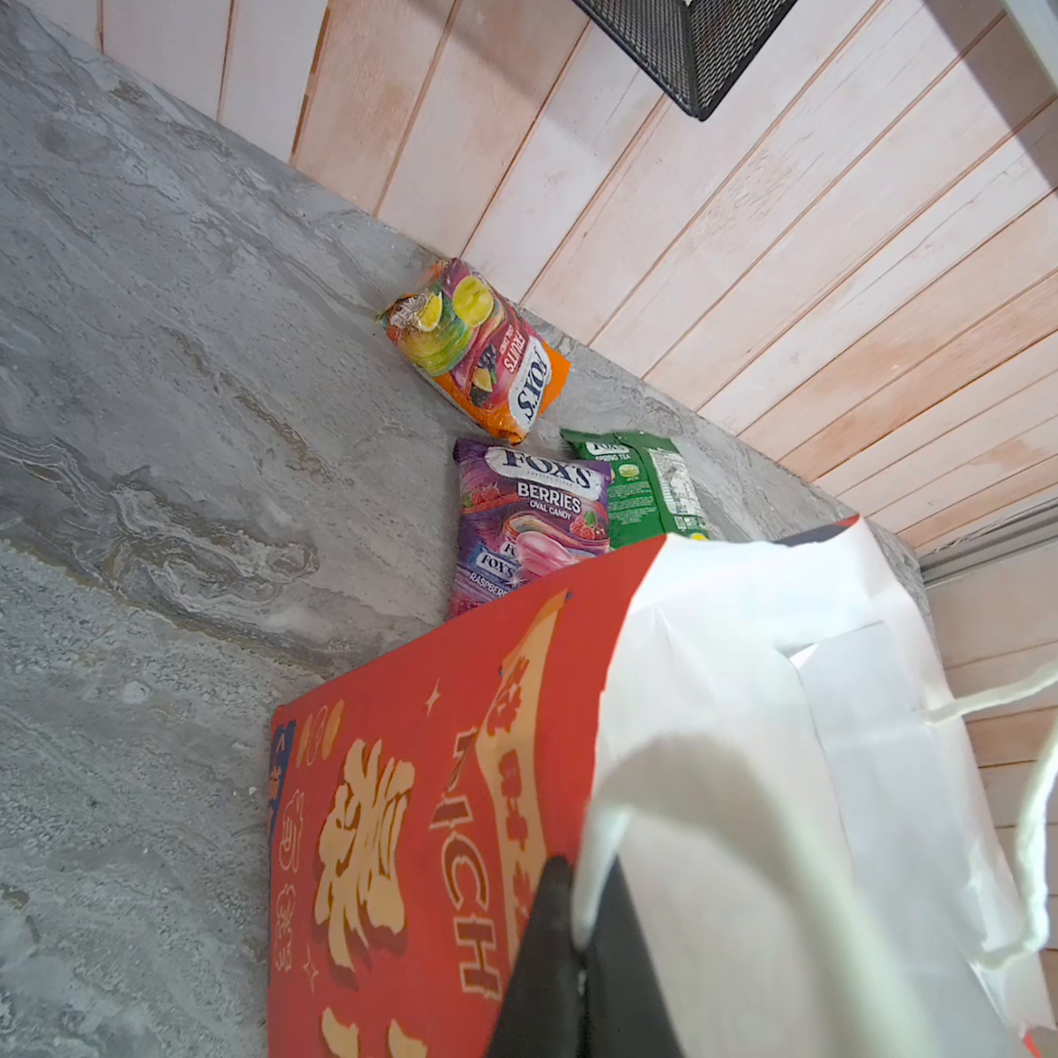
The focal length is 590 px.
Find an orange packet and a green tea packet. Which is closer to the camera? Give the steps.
Orange packet: at (458, 328), depth: about 42.5 cm
Green tea packet: at (651, 501), depth: about 51.7 cm
Compare the depths: 42.5 < 51.7
Closer: orange packet
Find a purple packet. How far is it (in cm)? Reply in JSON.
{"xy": [534, 504], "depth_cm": 43.0}
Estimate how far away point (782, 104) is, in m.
0.417
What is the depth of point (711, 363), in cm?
60.7
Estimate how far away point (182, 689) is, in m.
0.298
